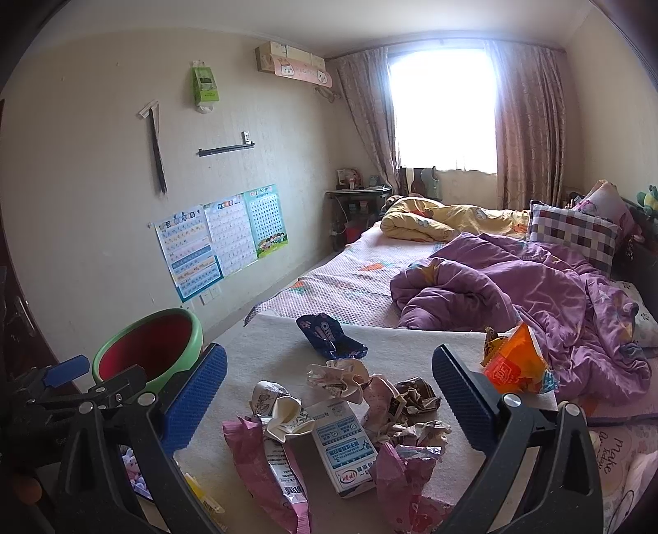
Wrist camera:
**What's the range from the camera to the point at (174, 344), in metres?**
That's 0.459 m.

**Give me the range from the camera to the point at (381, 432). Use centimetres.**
Approximately 21.7 cm.

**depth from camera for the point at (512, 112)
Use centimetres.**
Roughly 156.6 cm from the viewpoint.

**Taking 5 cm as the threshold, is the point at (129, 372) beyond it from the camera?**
yep

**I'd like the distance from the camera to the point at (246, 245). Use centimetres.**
Somewhere near 192.6 cm.

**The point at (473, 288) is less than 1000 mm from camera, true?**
yep

